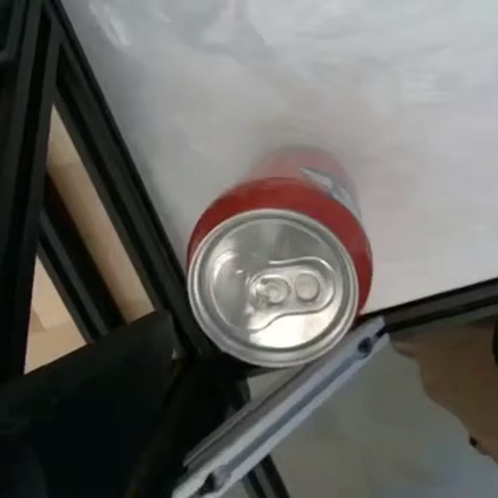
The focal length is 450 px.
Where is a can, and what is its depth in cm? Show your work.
Position in the image: (280, 246)
Opposite edges: (226, 193), (344, 334)
Apparent size = sqrt((344 - 226)^2 + (334 - 193)^2) = 184 px
Real size ≈ 6.2 cm
Depth = focal length * real size / apparent size = 450 * 6.2 / 184 = 15.2 cm
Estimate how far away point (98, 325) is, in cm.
29.1
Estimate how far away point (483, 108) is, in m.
0.231
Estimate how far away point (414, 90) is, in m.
0.231
